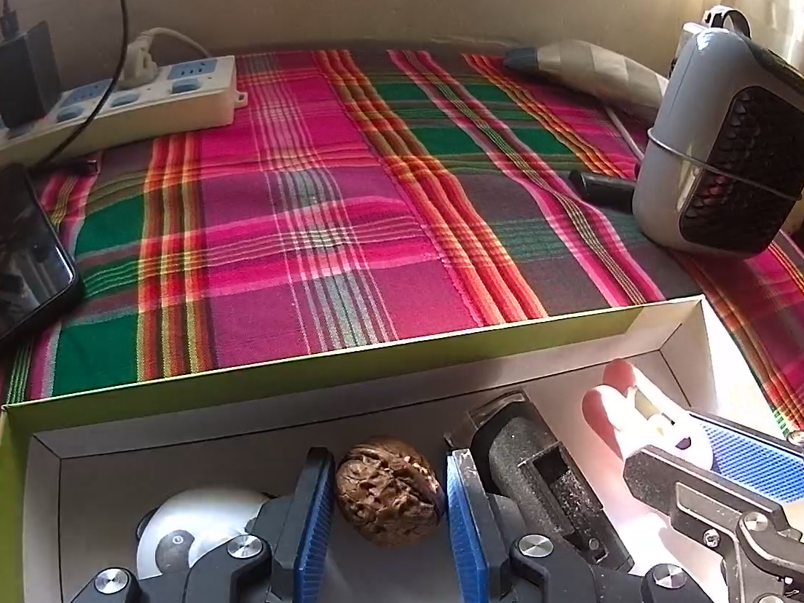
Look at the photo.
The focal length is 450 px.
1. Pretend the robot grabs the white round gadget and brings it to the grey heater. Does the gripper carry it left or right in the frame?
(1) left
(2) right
2
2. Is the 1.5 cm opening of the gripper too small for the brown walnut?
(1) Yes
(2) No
1
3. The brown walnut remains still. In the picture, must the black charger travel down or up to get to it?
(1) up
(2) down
2
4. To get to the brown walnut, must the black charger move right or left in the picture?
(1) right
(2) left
1
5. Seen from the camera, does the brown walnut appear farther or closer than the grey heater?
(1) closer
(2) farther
1
